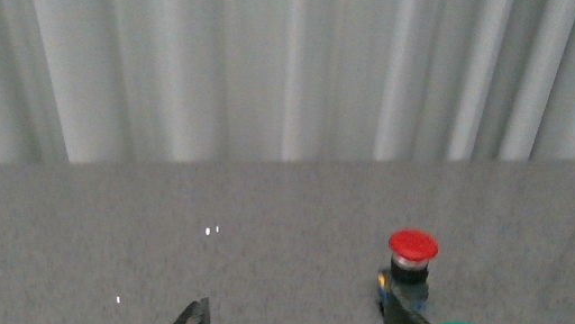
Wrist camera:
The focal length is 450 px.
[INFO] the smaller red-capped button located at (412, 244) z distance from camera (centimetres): 35
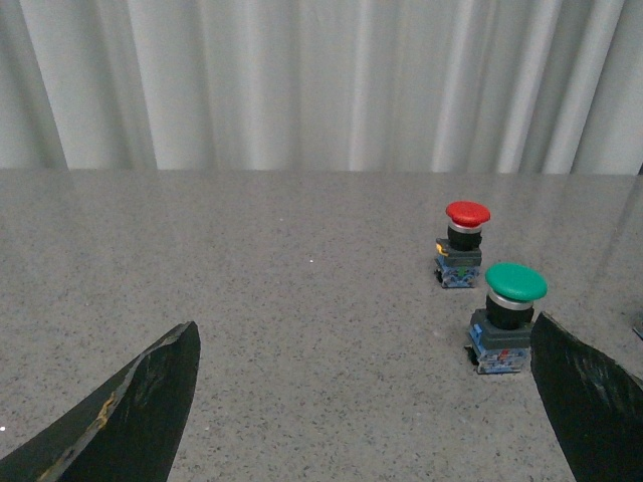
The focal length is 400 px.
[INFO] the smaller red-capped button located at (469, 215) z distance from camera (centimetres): 34
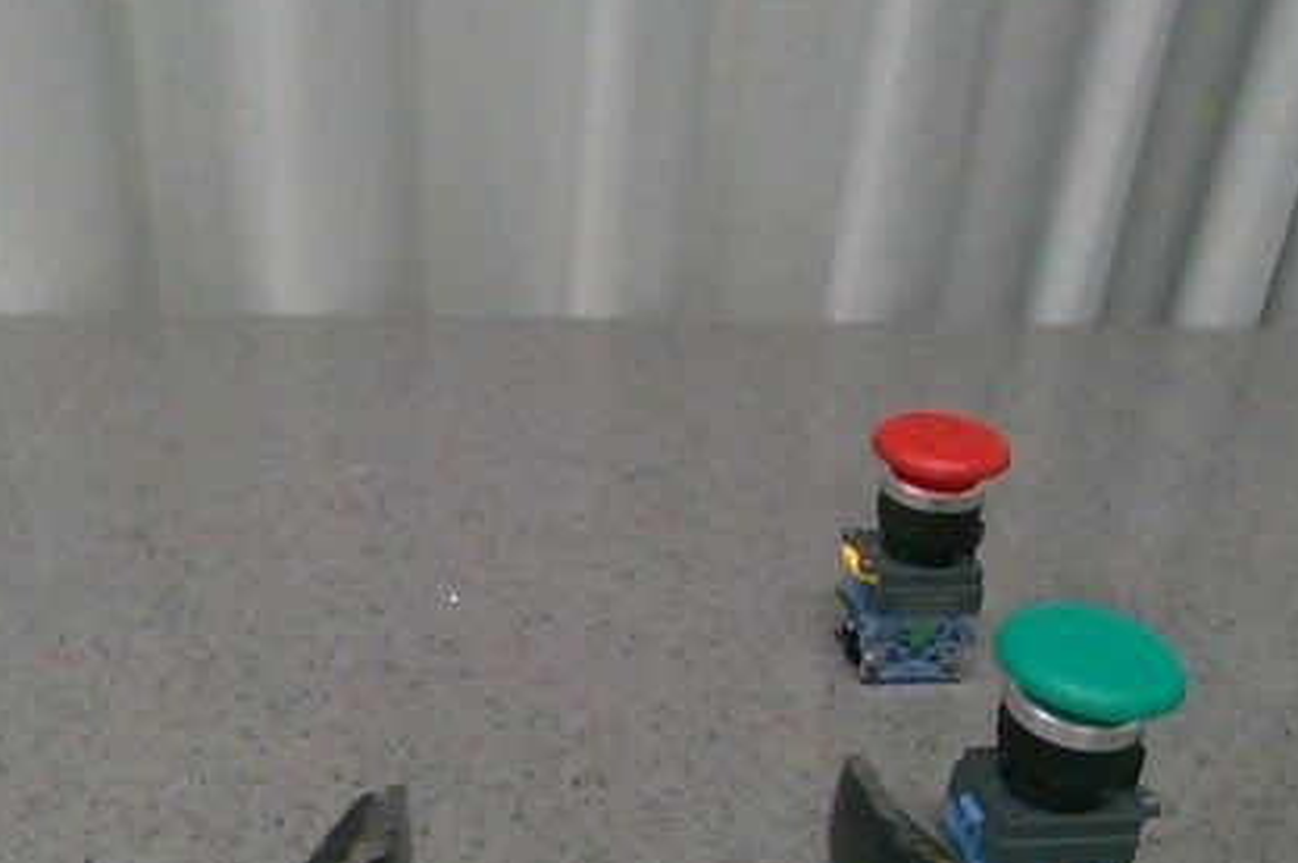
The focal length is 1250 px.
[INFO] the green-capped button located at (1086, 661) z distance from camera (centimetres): 26
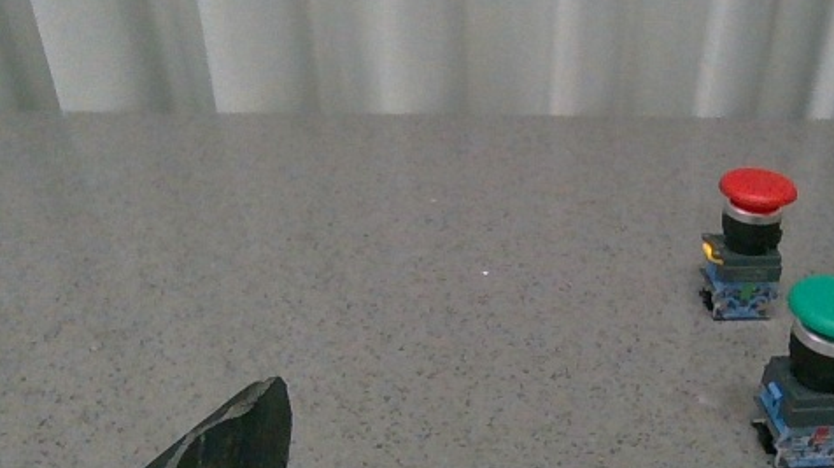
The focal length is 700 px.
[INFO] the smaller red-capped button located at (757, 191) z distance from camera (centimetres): 35
